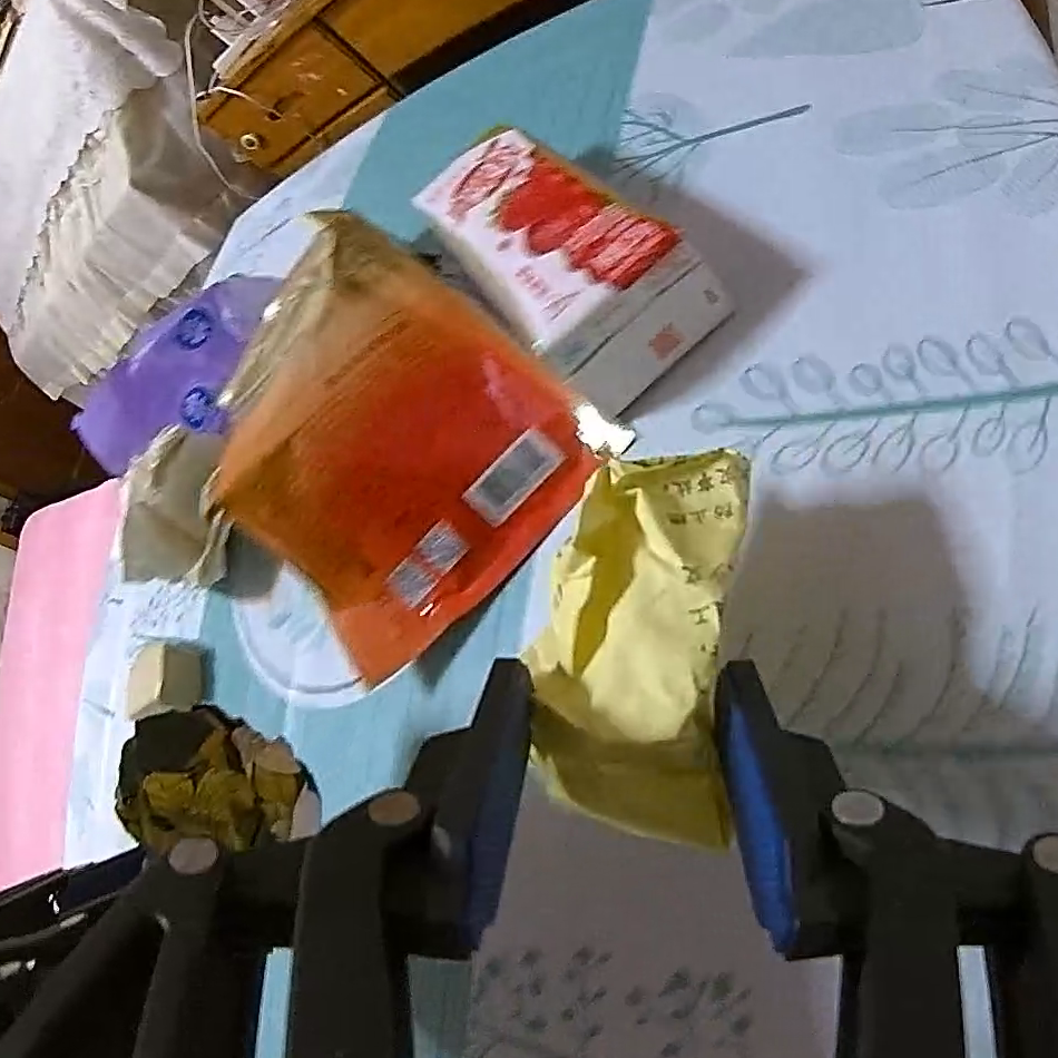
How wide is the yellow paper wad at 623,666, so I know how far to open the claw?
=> 3.1 centimeters
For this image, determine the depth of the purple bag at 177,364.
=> 31.8 centimeters
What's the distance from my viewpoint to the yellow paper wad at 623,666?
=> 10.8 centimeters
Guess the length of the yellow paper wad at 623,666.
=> 6.7 centimeters
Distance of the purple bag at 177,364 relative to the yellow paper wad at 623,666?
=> 34.2 centimeters
